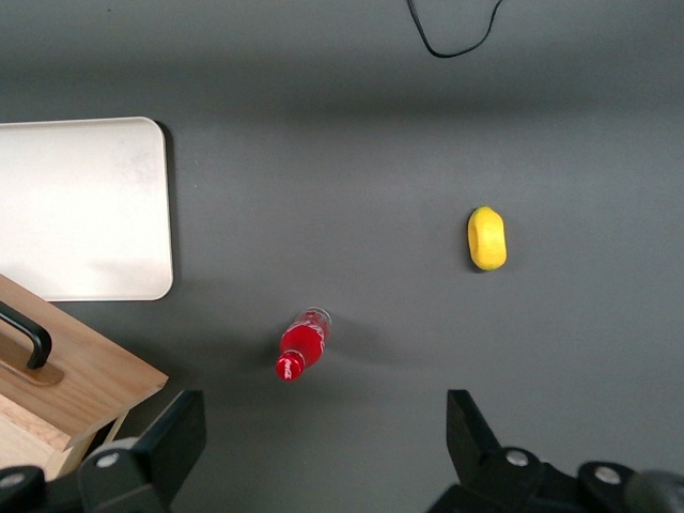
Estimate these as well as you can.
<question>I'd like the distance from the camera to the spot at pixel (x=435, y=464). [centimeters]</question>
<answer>62.2cm</answer>
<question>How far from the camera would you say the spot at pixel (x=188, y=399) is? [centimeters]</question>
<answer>13.5cm</answer>
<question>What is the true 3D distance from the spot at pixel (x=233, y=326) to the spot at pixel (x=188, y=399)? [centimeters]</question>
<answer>50.6cm</answer>
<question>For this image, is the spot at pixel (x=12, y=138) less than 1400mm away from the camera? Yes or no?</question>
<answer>yes</answer>
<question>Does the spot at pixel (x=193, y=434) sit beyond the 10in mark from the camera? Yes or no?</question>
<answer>no</answer>
